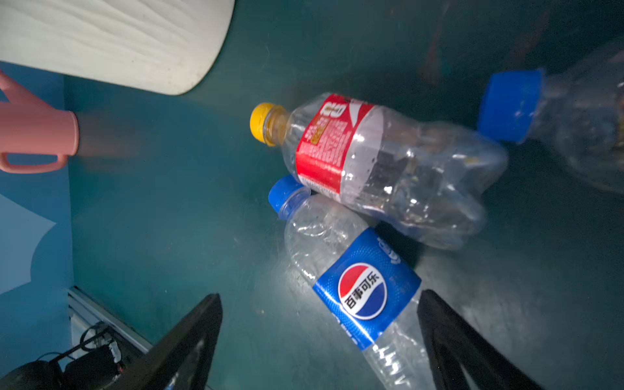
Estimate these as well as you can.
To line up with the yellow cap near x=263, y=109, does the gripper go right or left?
left
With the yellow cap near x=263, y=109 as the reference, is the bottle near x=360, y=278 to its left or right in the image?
right
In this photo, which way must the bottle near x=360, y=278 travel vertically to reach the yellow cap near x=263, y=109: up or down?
up
